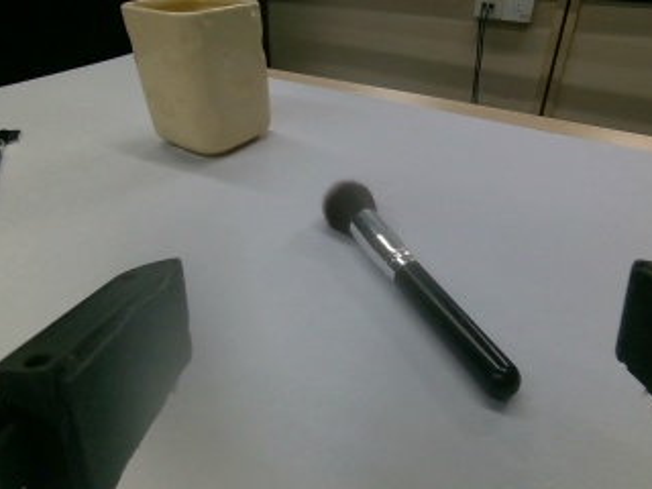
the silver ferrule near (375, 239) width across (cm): 2
